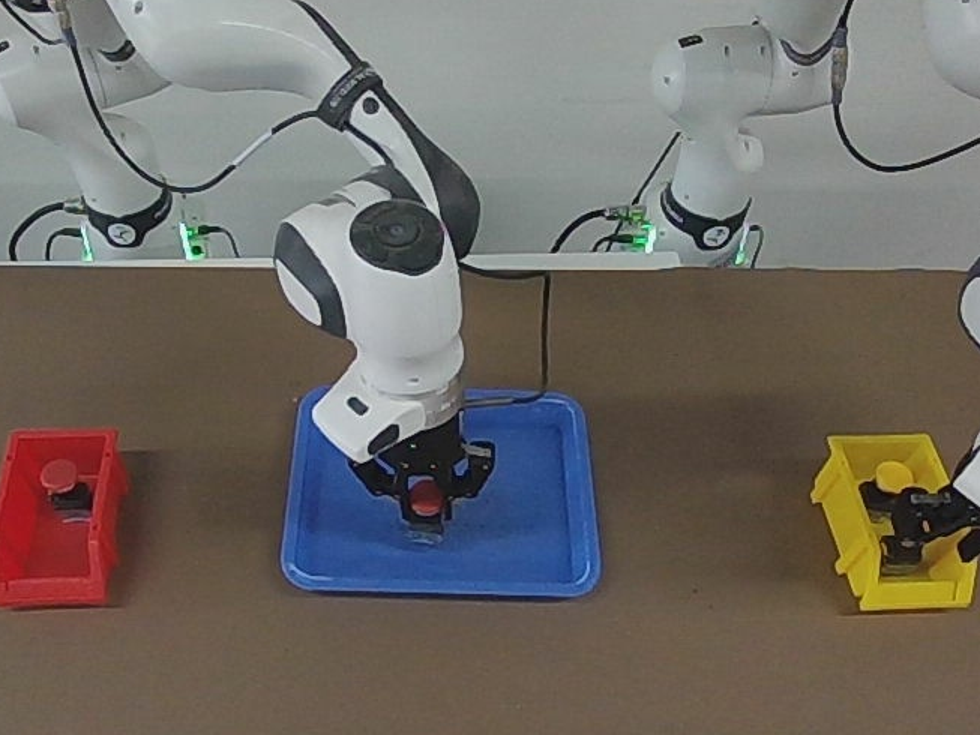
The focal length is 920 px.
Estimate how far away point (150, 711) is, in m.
0.889
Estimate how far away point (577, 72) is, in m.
1.703
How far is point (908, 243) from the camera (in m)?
2.094
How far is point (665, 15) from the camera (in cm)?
162.1
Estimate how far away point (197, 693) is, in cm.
90.0
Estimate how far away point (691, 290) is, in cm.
122.5
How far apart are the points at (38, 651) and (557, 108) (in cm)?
137.0
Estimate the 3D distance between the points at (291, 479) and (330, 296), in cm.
36.7
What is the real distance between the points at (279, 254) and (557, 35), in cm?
114.8
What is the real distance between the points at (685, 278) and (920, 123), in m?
0.957
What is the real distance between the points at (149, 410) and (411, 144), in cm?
51.0
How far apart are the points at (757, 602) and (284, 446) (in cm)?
54.5
